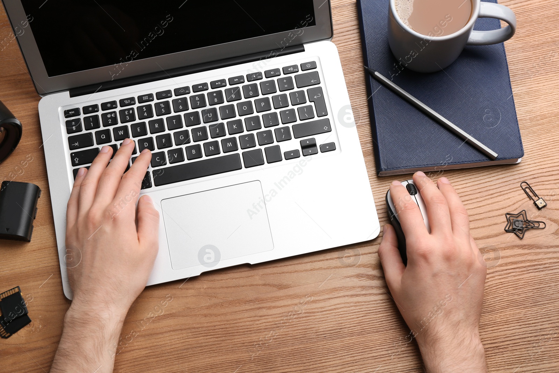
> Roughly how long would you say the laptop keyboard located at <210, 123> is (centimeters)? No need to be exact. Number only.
27
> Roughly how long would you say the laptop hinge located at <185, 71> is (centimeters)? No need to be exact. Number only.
26
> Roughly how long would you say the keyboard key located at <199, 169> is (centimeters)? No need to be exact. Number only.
9
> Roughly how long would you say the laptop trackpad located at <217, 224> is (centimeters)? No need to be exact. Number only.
10
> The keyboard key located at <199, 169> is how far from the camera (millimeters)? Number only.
527
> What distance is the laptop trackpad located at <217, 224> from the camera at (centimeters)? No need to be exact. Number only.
52
